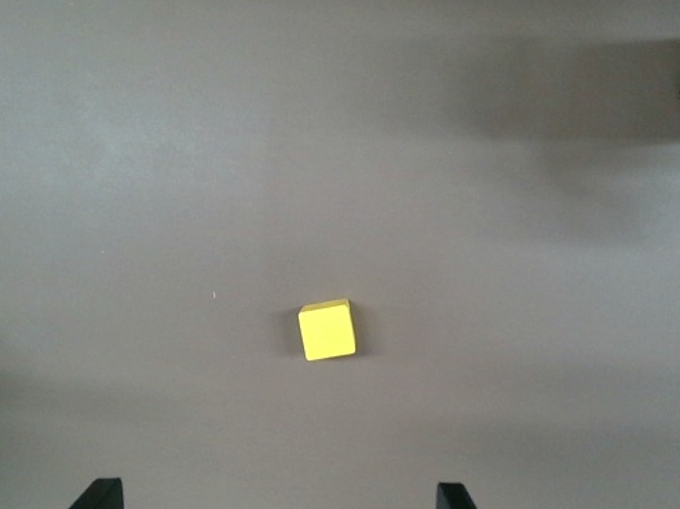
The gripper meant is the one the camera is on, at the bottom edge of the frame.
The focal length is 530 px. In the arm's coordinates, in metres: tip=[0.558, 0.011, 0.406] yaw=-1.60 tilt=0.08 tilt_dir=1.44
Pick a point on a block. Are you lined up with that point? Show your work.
Block: pixel (326, 330)
Spot straight below the gripper: (333, 322)
Error right in the image ~ -0.007 m
Error up in the image ~ -0.008 m
Image right, in the arm's axes = (cos(yaw), sin(yaw)) = (cos(-1.60), sin(-1.60)) = (-0.029, -1.000)
Image up, in the arm's axes = (-sin(yaw), cos(yaw)) = (1.000, -0.029)
Move = error right * image right + error up * image up = -0.007 * (-0.029, -1.000) + (-0.008) * (1.000, -0.029) = (-0.008, 0.007) m
Target = tip + move = (0.558, 0.011) + (-0.008, 0.007) = (0.550, 0.018) m
Distance to move = sqrt((-0.008)**2 + 0.007**2) = 0.011 m
Lined up (within 0.02 m)? 0.011 < 0.02, so yes
